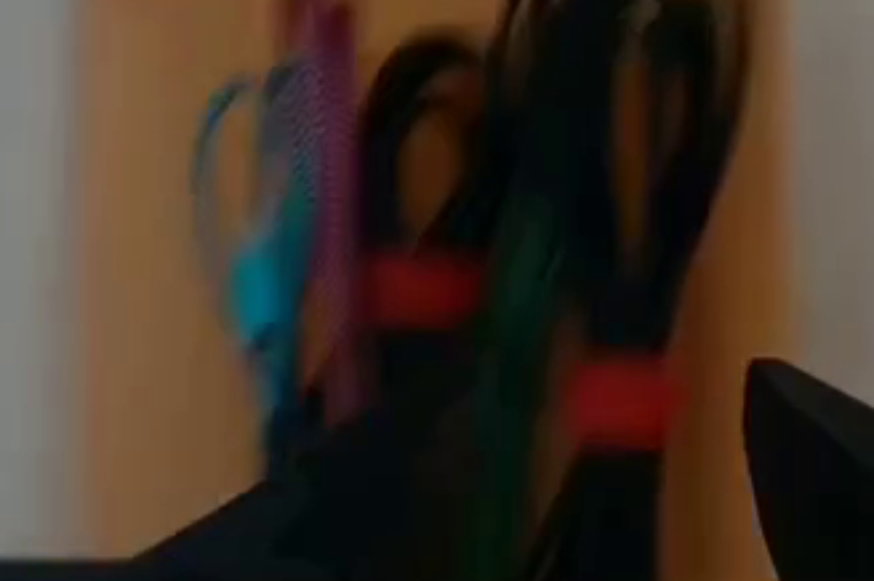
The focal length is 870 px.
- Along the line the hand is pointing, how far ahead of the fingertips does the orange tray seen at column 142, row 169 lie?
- Roughly 11.9 centimeters ahead of the tips.
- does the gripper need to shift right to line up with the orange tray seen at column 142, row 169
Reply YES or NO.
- NO
